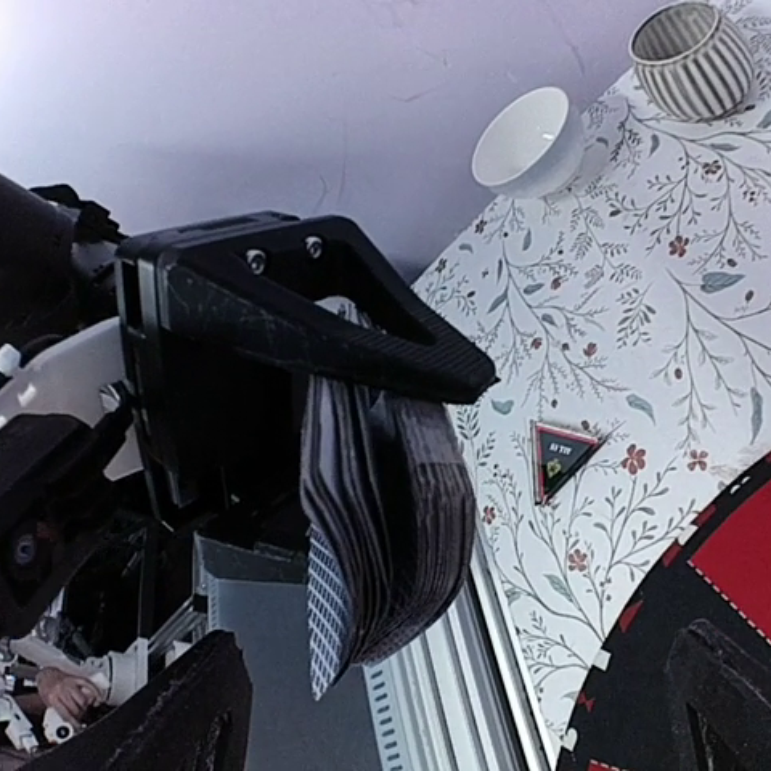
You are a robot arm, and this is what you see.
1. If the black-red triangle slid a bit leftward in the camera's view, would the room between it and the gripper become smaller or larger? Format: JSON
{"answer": "smaller"}
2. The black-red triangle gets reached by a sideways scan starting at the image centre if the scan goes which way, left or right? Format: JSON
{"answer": "right"}
